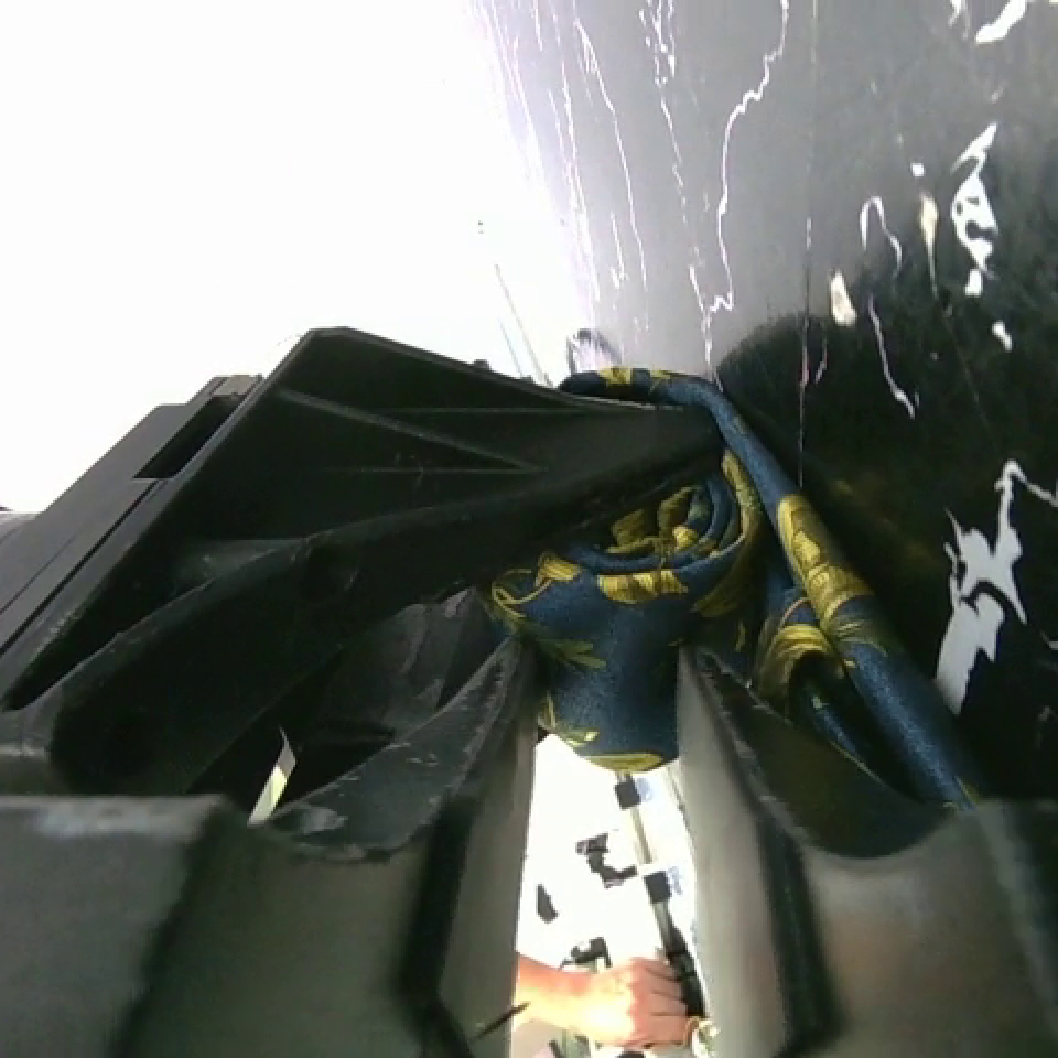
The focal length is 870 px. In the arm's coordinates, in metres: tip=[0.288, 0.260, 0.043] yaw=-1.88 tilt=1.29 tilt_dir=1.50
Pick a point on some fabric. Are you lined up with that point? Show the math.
Fabric: pixel (732, 571)
Going straight down, the gripper lands at: (606, 650)
Error right in the picture ≈ -0.002 m
Error up in the picture ≈ 0.015 m
Picture right, in the arm's axes = (cos(yaw), sin(yaw)) = (cos(-1.88), sin(-1.88)) = (-0.304, -0.953)
Picture up, in the arm's axes = (-sin(yaw), cos(yaw)) = (0.953, -0.304)
Move = error right * picture right + error up * picture up = -0.002 * (-0.304, -0.953) + 0.015 * (0.953, -0.304) = (0.015, -0.003) m
Goal = tip + move = (0.288, 0.260) + (0.015, -0.003) = (0.303, 0.257) m
Distance to move = sqrt(0.015^2 + (-0.003)^2) = 0.015 m
Lined up (within 0.02 m)? 0.015 < 0.02, so yes
